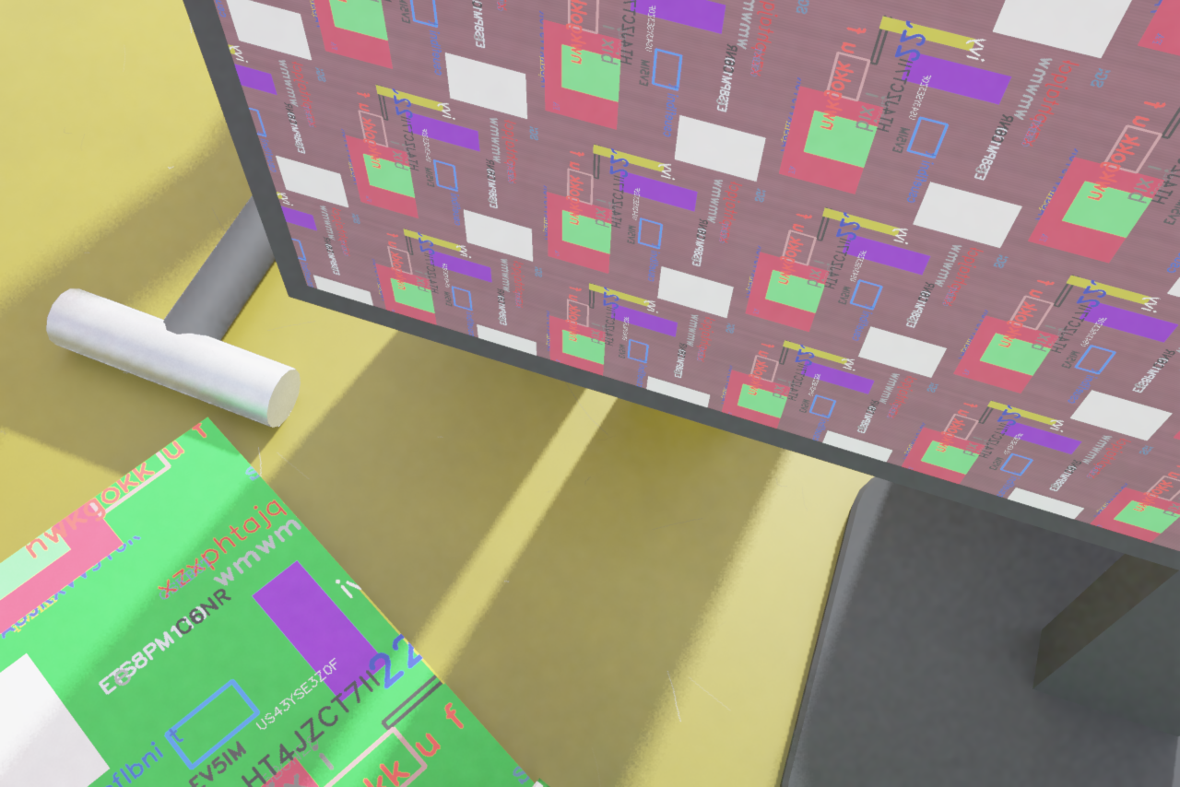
If I'm looking through this camera, how far away is the surface at (775,476)?
(A) 50 centimetres
(B) 180 centimetres
(C) 77 centimetres
(D) 117 centimetres
(A)
how much further back is the surface at (151,631) compared to the surface at (381,129)
(A) 17 centimetres
(B) 8 centimetres
(A)
Checking: how far is the surface at (217,362) from the surface at (772,733)?
(A) 125 centimetres
(B) 59 centimetres
(C) 27 centimetres
(D) 13 centimetres
(C)
In this image, is the surface at (217,362) over 80 centimetres away from the camera?
(A) No
(B) Yes
(A)
Work out how far the surface at (943,517) is from the camera's viewpoint.
(A) 48 centimetres
(B) 31 centimetres
(A)
How long would a straight line from the surface at (775,476) to the surface at (381,129) be?
(A) 28 centimetres
(B) 49 centimetres
(A)
what is distance of the surface at (772,733) to the camera
(A) 83 centimetres
(B) 45 centimetres
(C) 24 centimetres
(B)
